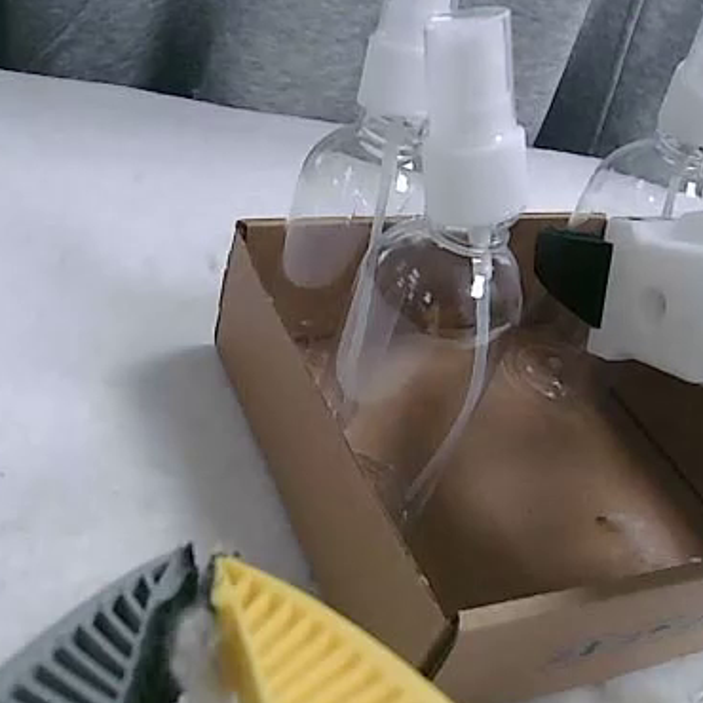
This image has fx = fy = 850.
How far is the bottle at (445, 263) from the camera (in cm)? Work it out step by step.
Real span ≈ 3.7 cm
Edges: (376, 244), (519, 284)
Span in the image = √((519 - 376)² + (284 - 244)²) = 148 px
Distance = focal length × real span / span in the image = 850 × 3.7 / 148 = 21.2 cm
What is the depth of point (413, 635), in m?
0.20
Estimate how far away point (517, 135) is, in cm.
19.1
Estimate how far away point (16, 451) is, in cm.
26.5
